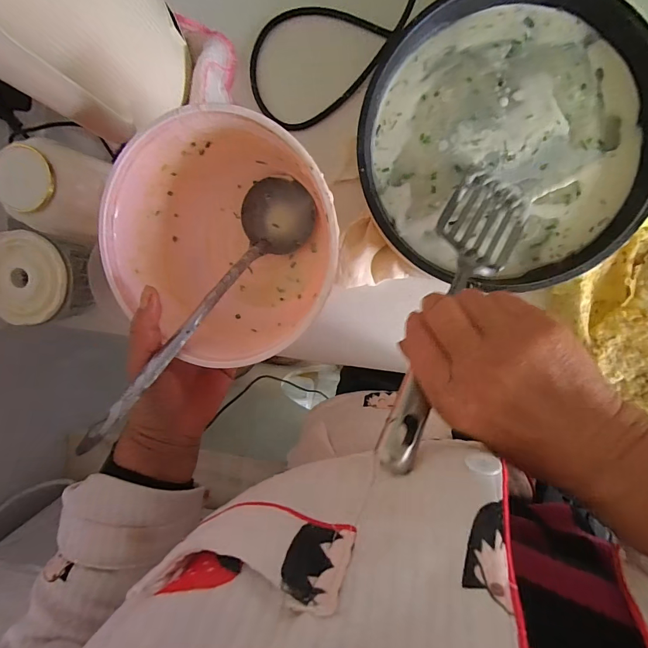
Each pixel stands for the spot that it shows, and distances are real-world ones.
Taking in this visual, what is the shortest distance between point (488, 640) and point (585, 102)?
430mm

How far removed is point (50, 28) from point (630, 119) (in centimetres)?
48.8

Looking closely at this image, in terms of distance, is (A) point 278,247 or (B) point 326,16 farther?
(B) point 326,16

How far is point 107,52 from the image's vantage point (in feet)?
1.051

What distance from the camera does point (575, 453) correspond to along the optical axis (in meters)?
0.186

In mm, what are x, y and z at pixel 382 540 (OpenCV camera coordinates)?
(25, 92, 160)

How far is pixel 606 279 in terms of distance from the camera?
1.308ft

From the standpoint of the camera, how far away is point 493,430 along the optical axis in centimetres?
19.5

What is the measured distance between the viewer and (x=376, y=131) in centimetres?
37.5

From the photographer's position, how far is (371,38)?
16.01 inches

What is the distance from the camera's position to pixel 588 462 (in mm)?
185

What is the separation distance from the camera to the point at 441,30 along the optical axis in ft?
1.161

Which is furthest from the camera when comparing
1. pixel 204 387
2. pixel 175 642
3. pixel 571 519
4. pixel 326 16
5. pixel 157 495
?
pixel 326 16

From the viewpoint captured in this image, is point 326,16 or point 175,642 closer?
point 175,642

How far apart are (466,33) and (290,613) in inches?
18.25

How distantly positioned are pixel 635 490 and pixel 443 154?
1.030 feet

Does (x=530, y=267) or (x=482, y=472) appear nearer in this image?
(x=482, y=472)

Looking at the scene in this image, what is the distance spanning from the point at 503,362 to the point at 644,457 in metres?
0.078

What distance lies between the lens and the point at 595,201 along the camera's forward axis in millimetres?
361

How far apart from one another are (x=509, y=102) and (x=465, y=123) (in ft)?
0.144

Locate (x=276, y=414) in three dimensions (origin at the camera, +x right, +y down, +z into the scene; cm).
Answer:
(-10.0, 19.1, 79.1)

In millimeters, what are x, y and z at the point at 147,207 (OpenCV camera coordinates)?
(-142, -94, 304)

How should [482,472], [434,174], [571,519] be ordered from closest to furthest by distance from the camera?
[482,472] < [571,519] < [434,174]
